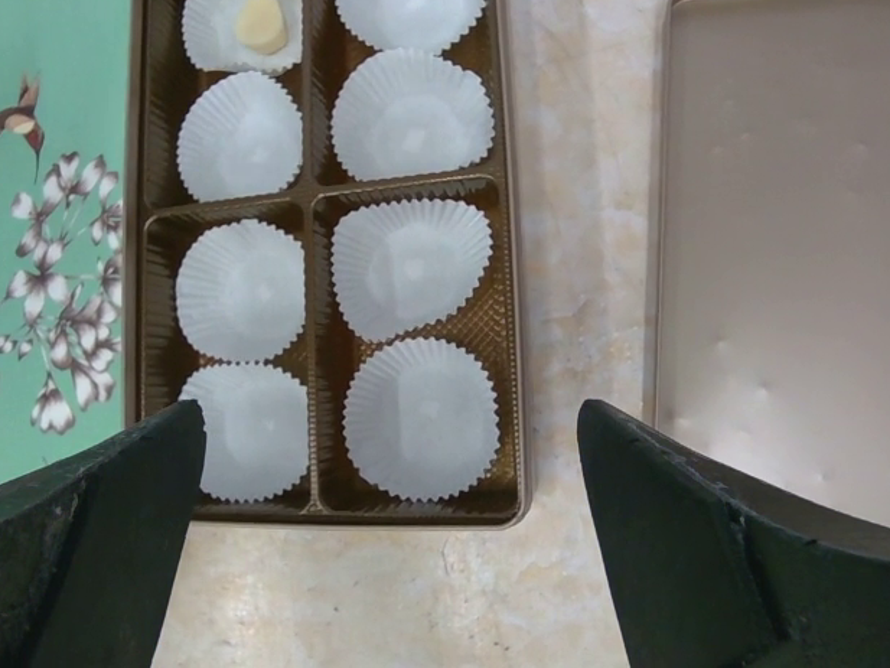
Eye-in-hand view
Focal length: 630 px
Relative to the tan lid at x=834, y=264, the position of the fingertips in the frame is lower.
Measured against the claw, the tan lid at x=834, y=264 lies right.
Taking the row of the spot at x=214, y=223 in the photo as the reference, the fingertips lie below it.
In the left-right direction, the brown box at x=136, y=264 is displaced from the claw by 13.8 centimetres left.
